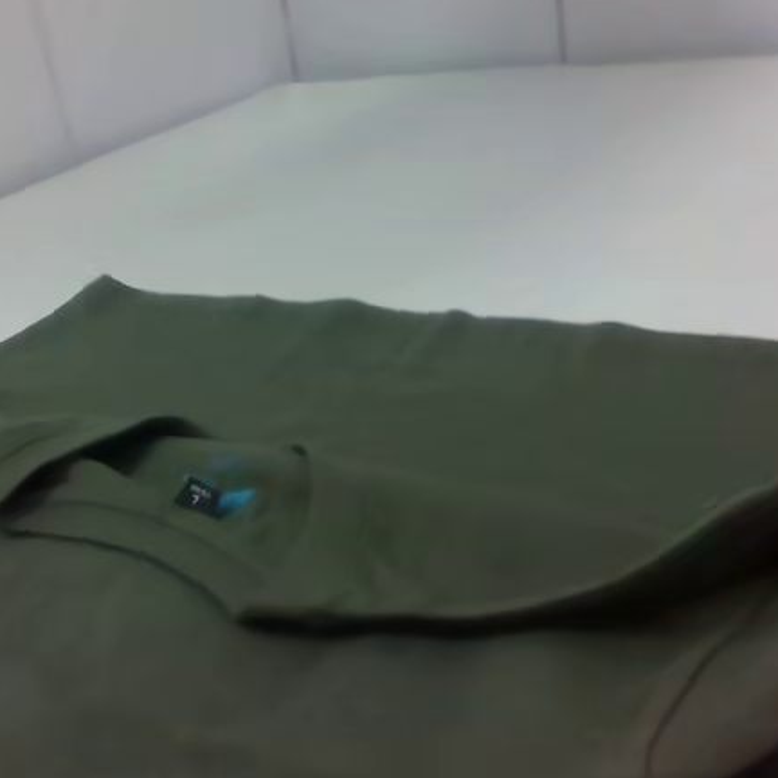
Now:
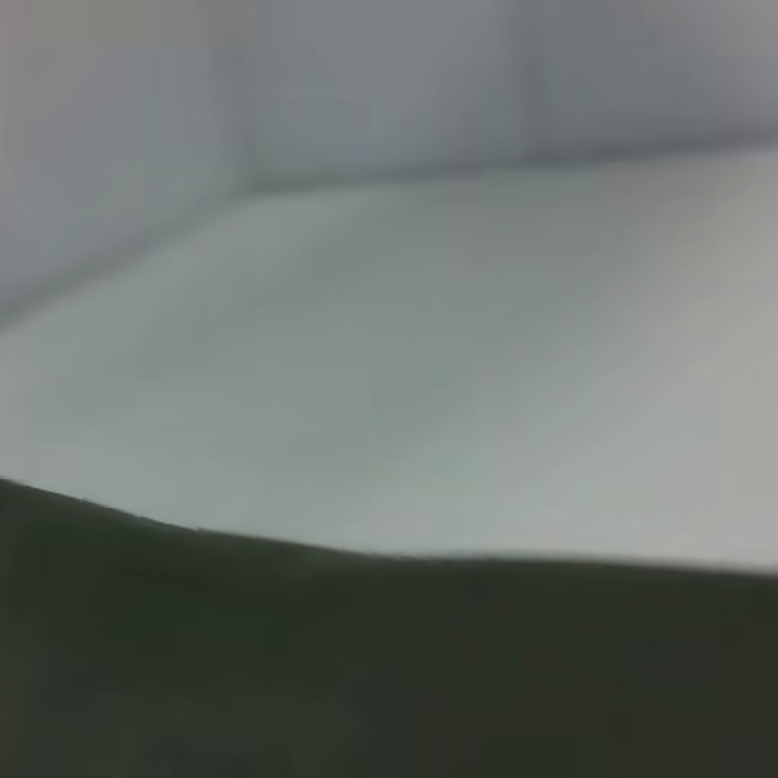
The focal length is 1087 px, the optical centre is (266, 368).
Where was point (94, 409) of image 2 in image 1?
[172, 226]
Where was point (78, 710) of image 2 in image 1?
[202, 392]
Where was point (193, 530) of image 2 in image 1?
[278, 297]
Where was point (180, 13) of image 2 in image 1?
out of view
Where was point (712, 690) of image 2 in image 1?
[704, 372]
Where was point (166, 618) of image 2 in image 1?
[265, 345]
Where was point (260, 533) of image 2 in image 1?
[336, 299]
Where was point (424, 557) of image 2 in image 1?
[476, 310]
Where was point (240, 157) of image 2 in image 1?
[289, 45]
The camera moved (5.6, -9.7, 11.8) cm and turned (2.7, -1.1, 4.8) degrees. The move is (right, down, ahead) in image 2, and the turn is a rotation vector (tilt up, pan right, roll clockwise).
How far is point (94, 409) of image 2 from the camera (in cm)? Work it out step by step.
In image 1: (172, 226)
Lens distortion: small
Corrected for the turn = (172, 226) rotated by (-2.7, 1.1, -4.8) degrees = (184, 285)
Parallax in y = 285 - 409 = -124 px
Pixels from centre = 285 - 368 = -83 px
Depth = (focal length * move down - pixels from centre * move ahead) / parallax = (1087 * (-9.7) - (-83) * 11.8) / (-124) = (-10543.9 - (-979.4)) / (-124) = -9564.5 / (-124) = 77.1 cm
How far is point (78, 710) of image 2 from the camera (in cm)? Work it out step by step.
In image 1: (202, 392)
Lens distortion: small
Corrected for the turn = (202, 392) rotated by (-2.7, 1.1, -4.8) degrees = (227, 448)
Parallax in y = 448 - 710 = -262 px
Pixels from centre = 448 - 368 = 80 px
Depth = (focal length * move down - pixels from centre * move ahead) / parallax = (1087 * (-9.7) - 80 * 11.8) / (-262) = (-10543.9 - 944) / (-262) = -11487.9 / (-262) = 43.8 cm
